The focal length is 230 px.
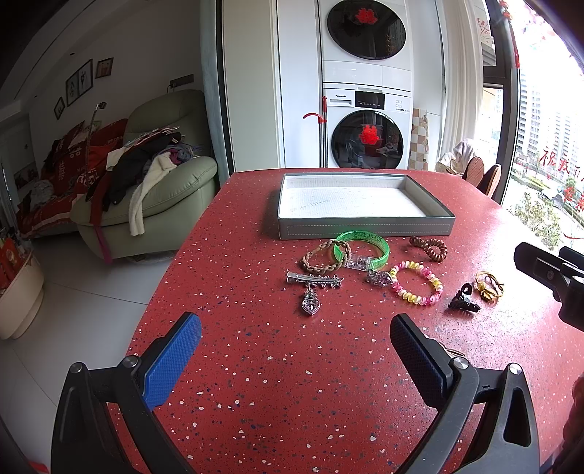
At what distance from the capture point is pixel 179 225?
1001 millimetres

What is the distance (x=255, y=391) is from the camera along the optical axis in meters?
0.156

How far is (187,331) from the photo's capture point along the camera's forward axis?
0.299 feet

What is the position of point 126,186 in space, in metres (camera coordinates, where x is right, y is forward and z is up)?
(-0.842, 0.869, 0.318)

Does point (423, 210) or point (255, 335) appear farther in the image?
point (423, 210)

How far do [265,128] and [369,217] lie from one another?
0.979 meters

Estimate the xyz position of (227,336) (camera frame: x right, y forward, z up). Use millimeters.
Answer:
(-66, 201, -85)

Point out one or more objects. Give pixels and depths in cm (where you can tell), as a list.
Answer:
- brown coil tie (429, 248)
- pink-yellow bracelet (416, 283)
- grey tray (365, 206): 39.6 cm
- silver pendant clip (310, 292): 23.3 cm
- green sofa (164, 197): 89.7 cm
- braided band (321, 257)

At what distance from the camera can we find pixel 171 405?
137mm

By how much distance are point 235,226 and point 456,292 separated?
1.144ft

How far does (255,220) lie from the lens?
38.5 centimetres

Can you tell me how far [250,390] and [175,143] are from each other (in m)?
1.340

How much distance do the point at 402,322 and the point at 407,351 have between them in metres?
0.015

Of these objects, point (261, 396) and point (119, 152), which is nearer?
point (261, 396)

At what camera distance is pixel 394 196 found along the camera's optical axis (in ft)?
1.444

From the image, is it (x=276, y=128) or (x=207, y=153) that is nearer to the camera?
(x=276, y=128)

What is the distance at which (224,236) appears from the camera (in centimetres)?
35.0

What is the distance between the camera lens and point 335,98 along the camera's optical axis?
3.741ft
